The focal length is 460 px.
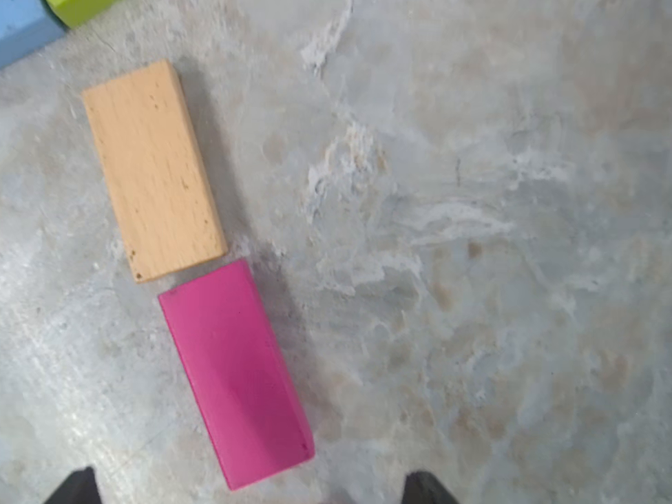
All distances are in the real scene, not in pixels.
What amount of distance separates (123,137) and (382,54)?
89 millimetres

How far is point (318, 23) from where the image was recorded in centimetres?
15.5

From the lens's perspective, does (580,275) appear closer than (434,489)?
No

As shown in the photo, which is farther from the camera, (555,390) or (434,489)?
(555,390)

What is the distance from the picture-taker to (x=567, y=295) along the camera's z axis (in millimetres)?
167

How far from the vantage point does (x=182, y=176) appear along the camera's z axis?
138mm

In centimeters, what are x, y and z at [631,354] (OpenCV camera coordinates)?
(9.3, 3.1, 17.0)

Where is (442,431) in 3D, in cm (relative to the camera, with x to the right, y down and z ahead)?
(3.3, 5.5, 16.4)

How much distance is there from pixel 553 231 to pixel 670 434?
0.072 m

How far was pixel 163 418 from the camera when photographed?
6.01 inches

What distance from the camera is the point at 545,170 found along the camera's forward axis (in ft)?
0.543

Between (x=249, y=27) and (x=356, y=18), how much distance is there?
1.42 inches

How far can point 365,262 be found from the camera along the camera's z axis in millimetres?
159

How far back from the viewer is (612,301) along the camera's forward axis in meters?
0.169

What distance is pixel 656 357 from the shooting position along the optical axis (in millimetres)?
171

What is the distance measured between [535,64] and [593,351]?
0.295 feet

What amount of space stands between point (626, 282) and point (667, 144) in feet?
0.144

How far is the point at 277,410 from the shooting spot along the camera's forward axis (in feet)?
0.465

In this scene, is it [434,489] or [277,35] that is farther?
[277,35]

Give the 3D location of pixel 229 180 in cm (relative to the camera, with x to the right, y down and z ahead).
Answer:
(-3.7, -2.3, 15.3)

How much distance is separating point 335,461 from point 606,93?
0.473ft
